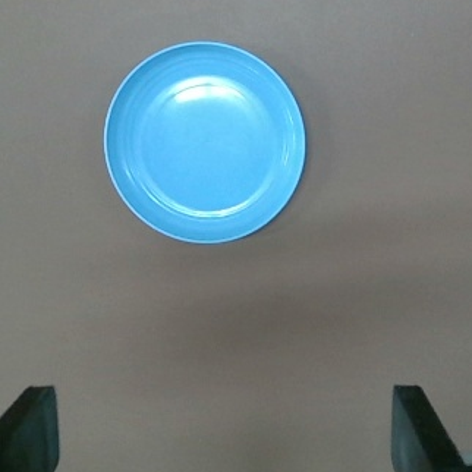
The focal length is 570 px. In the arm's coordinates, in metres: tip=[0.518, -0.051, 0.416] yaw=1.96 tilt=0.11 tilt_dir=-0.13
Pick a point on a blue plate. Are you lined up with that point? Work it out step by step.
Blue plate: at (204, 125)
Spot straight below the gripper: (273, 171)
Offset right in the image ≈ -0.069 m
Offset up in the image ≈ 0.048 m
Image right, in the arm's axes = (cos(yaw), sin(yaw)) = (cos(1.96), sin(1.96)) = (-0.379, 0.925)
Image up, in the arm's axes = (-sin(yaw), cos(yaw)) = (-0.925, -0.379)
Move = offset right × image right + offset up × image up = -0.069 × (-0.379, 0.925) + 0.048 × (-0.925, -0.379) = (-0.018, -0.082) m
New position = tip + move = (0.518, -0.051) + (-0.018, -0.082) = (0.500, -0.133) m
Length of the move = √((-0.018)² + (-0.082)²) = 0.084 m
Lined up (within 0.02 m)? 0.084 ≥ 0.02, so no
